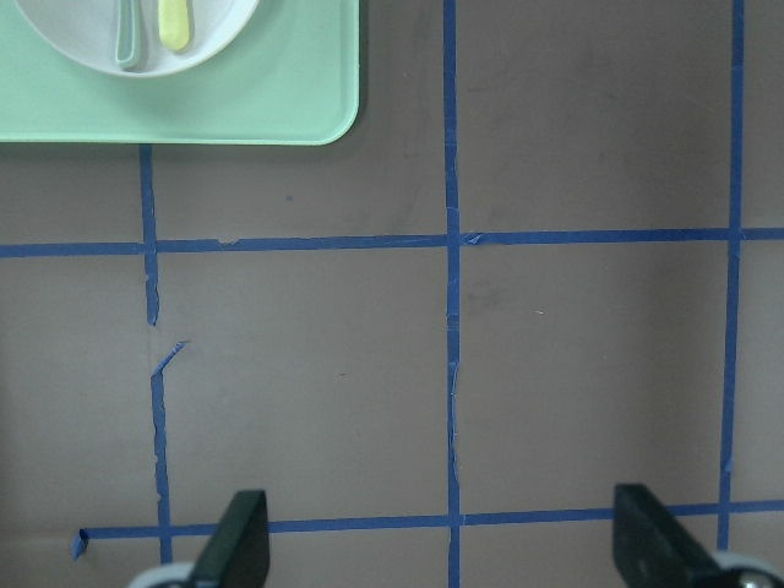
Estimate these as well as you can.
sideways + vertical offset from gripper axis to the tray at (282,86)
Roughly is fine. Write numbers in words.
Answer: Left: ten centimetres, up: nineteen centimetres.
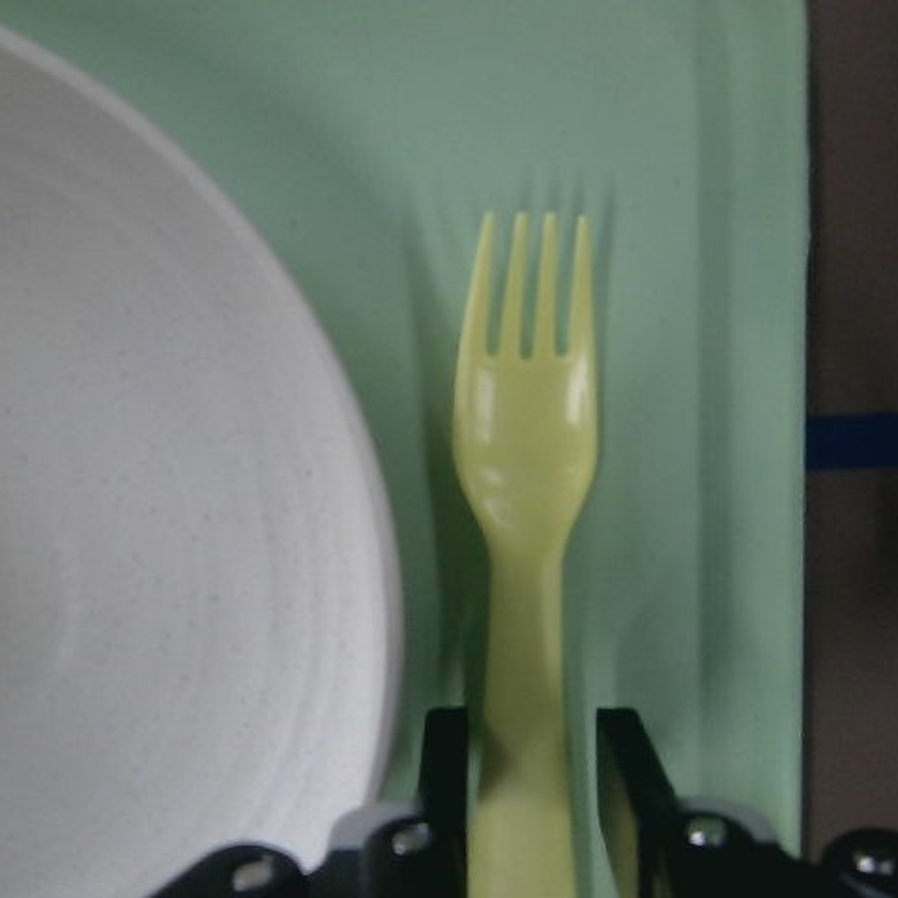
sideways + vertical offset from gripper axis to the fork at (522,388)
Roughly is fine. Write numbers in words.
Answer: Left: zero centimetres, up: seven centimetres.
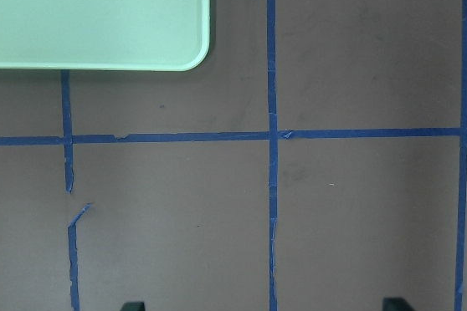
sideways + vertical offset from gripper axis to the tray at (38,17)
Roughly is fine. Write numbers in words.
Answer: Left: twenty-four centimetres, up: twenty centimetres.
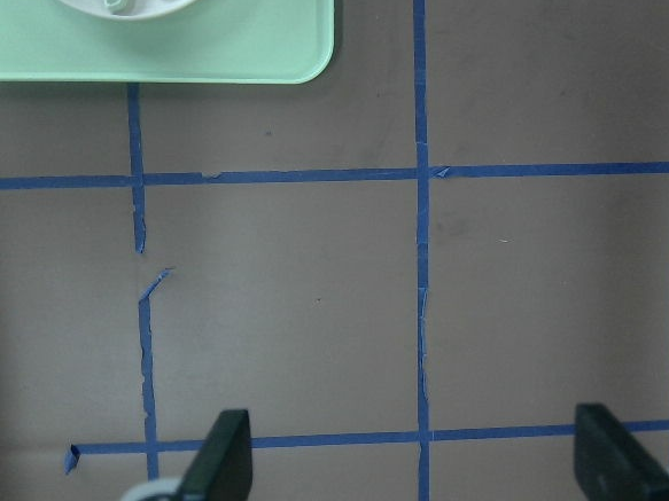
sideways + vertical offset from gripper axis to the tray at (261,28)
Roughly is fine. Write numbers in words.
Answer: Left: eleven centimetres, up: twenty centimetres.
